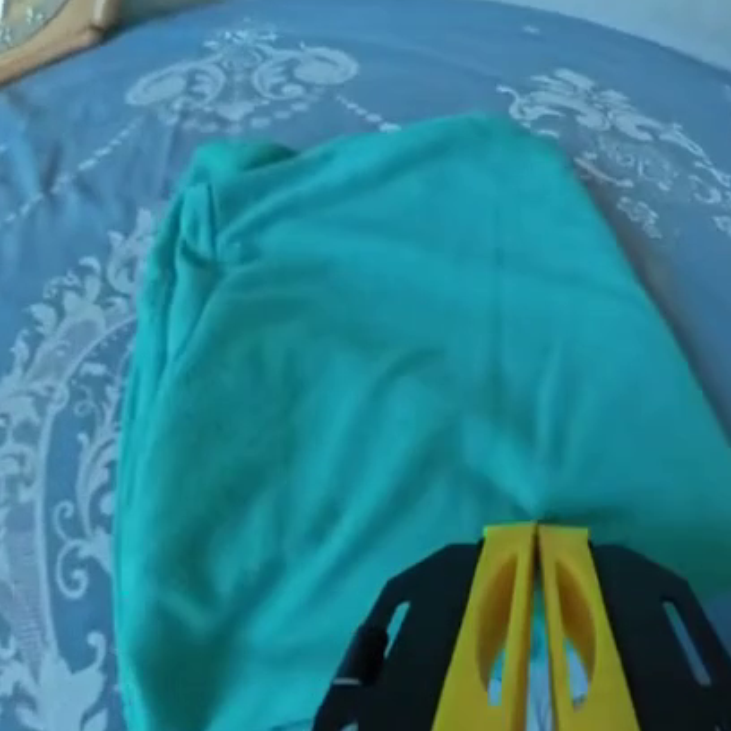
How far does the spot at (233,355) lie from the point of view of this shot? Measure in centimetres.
About 36.1 centimetres from the camera.
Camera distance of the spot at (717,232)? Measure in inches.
Around 23.9 inches.
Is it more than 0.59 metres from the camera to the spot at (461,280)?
No
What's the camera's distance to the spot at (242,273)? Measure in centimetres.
Looks like 44.0 centimetres.
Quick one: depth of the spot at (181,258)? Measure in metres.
0.456 metres, roughly.
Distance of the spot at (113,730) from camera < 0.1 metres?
No
